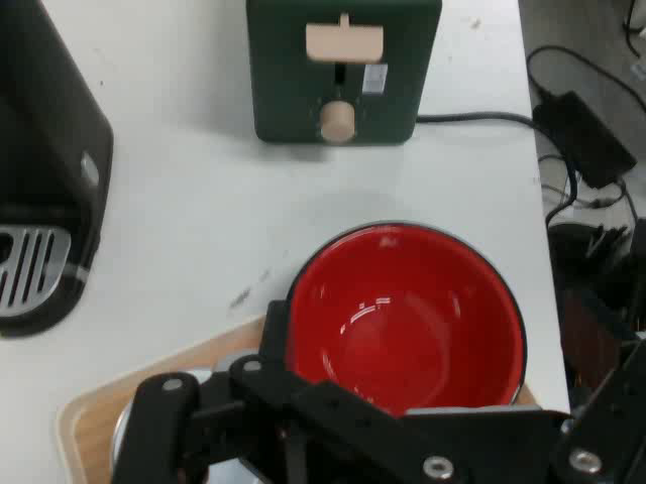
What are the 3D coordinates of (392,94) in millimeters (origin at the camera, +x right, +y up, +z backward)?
(52, 111, -461)

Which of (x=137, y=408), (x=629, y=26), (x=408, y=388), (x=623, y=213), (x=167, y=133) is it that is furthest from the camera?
(x=629, y=26)

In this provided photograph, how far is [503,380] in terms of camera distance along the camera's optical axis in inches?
15.37

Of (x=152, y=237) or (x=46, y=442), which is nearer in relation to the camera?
(x=46, y=442)

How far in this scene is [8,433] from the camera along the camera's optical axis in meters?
0.40

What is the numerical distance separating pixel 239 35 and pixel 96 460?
386 millimetres

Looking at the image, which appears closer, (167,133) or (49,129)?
(49,129)

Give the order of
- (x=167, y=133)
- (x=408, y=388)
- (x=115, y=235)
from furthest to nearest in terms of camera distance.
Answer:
1. (x=167, y=133)
2. (x=115, y=235)
3. (x=408, y=388)

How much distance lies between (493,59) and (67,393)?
0.46 metres

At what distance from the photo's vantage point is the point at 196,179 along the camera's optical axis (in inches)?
19.73

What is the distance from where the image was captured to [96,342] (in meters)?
0.43

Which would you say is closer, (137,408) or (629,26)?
(137,408)

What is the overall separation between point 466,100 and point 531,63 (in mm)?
857

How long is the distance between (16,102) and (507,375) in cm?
33.7

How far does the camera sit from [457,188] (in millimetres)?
508

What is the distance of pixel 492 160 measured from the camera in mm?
523

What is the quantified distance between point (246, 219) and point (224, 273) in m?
0.05

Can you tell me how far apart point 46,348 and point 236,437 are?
350 mm

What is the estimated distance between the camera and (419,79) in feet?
1.47

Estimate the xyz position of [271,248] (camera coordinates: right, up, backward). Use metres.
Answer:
(-0.041, -0.006, -0.475)

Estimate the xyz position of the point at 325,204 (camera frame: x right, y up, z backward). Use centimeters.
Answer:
(0.2, 3.0, -49.5)

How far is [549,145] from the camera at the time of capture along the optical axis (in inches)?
47.63

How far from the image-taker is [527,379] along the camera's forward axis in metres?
0.44
